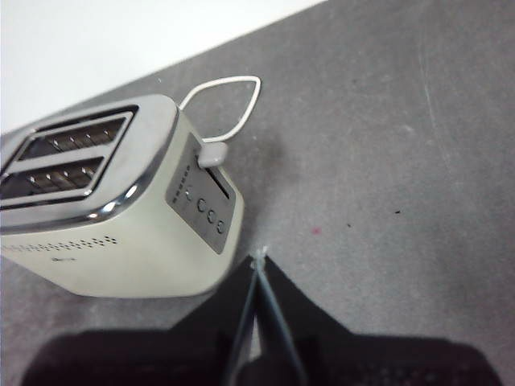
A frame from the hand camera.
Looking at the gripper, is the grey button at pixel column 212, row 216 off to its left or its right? left
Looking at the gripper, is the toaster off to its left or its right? left
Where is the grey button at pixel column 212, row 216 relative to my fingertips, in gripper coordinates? 2.1 inches to the left, 3.3 inches down, 8.7 inches forward
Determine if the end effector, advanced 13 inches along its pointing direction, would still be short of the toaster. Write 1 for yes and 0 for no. 0
